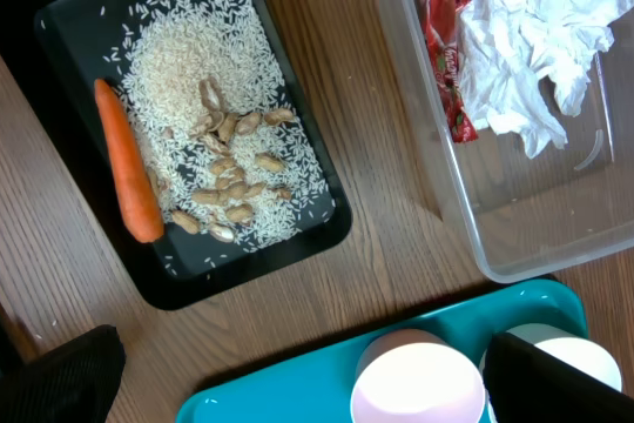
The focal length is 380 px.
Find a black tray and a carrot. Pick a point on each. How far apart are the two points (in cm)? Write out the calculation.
Black tray: at (54, 81), depth: about 30.0 cm
Carrot: at (137, 205), depth: about 30.8 cm
Difference across the image: about 11.7 cm
Depth difference = 30.8 - 30.0 = 0.8 cm
Total distance = sqrt(difference across the image^2 + depth difference^2) = sqrt(11.7^2 + 0.8^2) = 11.7 cm
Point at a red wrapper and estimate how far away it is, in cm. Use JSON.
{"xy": [446, 56], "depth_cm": 27.3}
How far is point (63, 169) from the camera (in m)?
0.325
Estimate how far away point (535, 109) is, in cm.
29.4
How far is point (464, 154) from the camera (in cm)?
33.4
